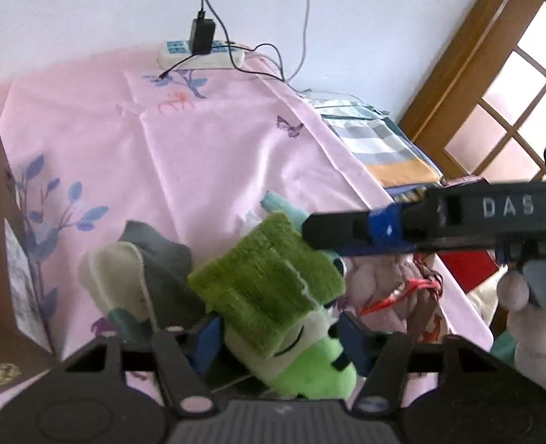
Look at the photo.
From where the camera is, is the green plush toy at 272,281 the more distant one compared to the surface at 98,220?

No.

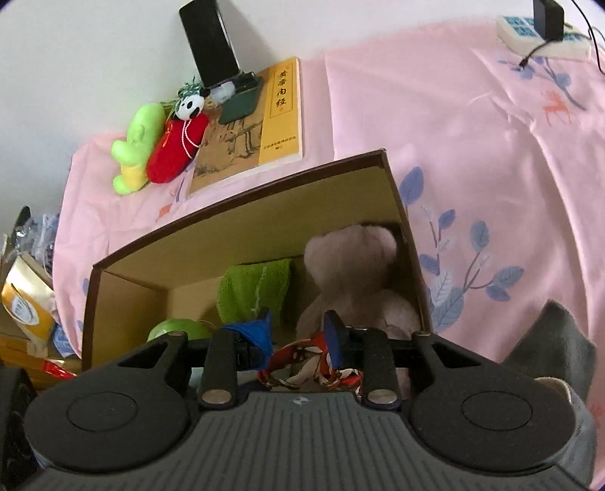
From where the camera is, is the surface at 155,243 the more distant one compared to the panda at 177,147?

No.

